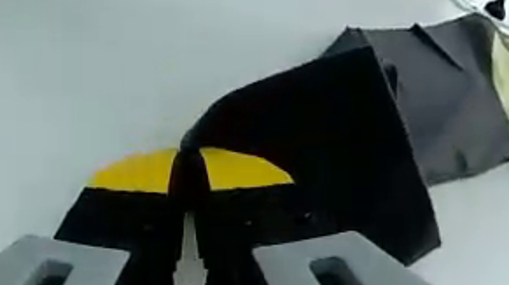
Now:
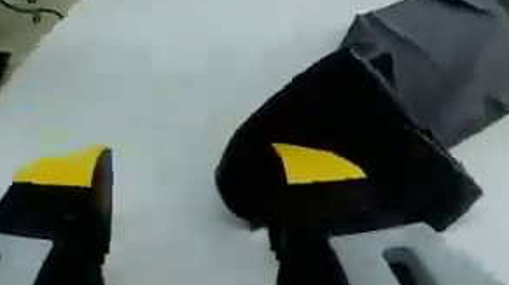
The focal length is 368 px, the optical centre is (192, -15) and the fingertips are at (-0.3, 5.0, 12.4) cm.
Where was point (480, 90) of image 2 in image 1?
[451, 143]
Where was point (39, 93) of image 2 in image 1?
out of view
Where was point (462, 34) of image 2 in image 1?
[441, 84]
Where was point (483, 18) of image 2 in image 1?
[462, 77]
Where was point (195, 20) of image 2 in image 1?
out of view
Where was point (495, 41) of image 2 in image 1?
[470, 103]
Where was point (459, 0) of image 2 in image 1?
[443, 52]
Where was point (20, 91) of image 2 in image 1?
out of view
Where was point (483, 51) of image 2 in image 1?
[457, 108]
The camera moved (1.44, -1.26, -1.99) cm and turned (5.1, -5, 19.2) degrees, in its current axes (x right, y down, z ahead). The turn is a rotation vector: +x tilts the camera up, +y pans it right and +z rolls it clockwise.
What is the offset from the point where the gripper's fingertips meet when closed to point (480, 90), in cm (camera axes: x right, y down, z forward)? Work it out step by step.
Same point in image 1: (451, 143)
Lens distortion: too large to triangulate
Depth ≈ 15.0 cm
Right of the camera ≈ 15.7 cm
Down from the camera ≈ 5.8 cm
From the fingertips = (right, down, depth) - fingertips = (15.7, 5.8, 15.0) - (-0.3, 5.0, 12.4) = (16.0, 0.8, 2.6) cm
Is that point where the fingertips would close? no
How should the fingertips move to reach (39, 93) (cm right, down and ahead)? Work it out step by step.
Same point in image 1: out of view, so can't triangulate
Depth ≈ 20.4 cm
Right of the camera ≈ -9.4 cm
Down from the camera ≈ 6.6 cm
From the fingertips = (right, down, depth) - fingertips = (-9.4, 6.6, 20.4) - (-0.3, 5.0, 12.4) = (-9.1, 1.6, 8.0) cm
Is that point where the fingertips would close? no
